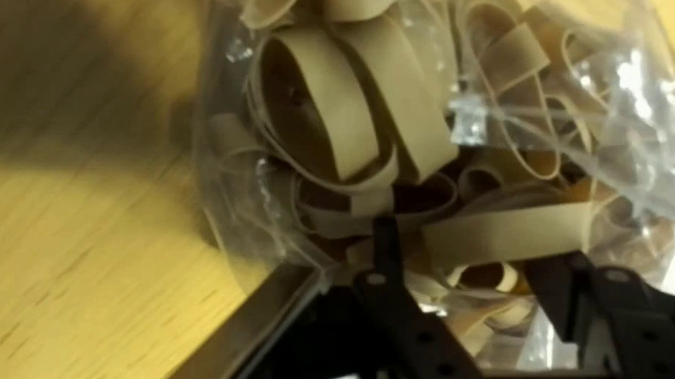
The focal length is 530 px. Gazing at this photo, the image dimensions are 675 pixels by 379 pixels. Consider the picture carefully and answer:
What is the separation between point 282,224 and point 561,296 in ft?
0.263

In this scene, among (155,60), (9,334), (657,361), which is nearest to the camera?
(657,361)

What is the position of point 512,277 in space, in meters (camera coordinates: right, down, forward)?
(0.049, 0.025, 0.146)

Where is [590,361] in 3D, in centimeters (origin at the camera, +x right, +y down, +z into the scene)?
(6.1, 4.2, 12.5)

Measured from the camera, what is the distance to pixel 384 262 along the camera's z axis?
5.35 inches

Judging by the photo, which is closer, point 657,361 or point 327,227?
point 657,361

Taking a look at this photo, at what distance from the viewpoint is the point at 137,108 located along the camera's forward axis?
0.572ft

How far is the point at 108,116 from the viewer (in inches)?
6.81

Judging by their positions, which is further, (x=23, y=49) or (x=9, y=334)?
(x=9, y=334)

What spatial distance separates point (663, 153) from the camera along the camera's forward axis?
0.140 m

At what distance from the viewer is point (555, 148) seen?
0.436ft

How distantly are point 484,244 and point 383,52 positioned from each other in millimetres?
54

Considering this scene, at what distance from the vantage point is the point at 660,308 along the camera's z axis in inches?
4.48

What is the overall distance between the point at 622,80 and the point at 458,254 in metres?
0.062

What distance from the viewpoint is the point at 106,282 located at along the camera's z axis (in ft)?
0.736

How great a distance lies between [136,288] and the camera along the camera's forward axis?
0.763ft

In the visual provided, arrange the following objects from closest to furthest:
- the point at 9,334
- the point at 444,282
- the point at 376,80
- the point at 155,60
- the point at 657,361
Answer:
the point at 657,361
the point at 376,80
the point at 444,282
the point at 155,60
the point at 9,334

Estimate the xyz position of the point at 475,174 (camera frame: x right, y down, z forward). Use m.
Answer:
(0.037, -0.004, 0.142)

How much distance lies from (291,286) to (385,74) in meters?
0.053

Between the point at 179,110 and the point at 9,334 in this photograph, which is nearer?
the point at 179,110

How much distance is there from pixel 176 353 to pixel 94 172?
12.5 cm

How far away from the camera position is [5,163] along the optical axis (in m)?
0.173

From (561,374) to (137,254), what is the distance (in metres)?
0.173
